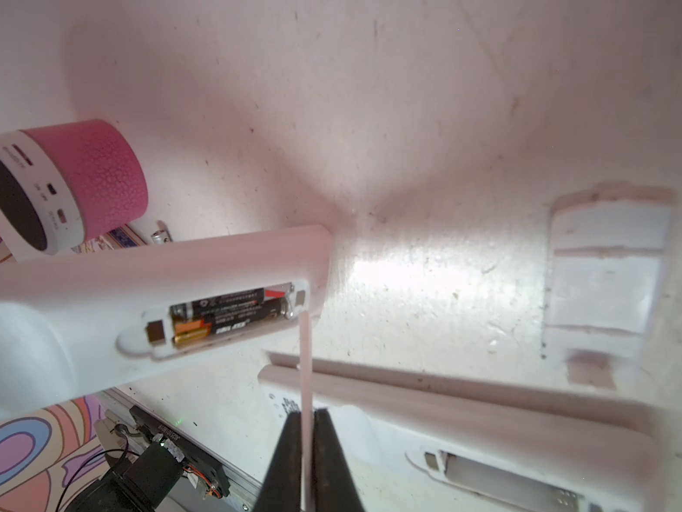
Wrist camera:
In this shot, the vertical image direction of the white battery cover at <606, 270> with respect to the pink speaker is down.
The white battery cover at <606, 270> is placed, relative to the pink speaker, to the right in this shot.
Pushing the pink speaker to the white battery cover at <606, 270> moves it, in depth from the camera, closer
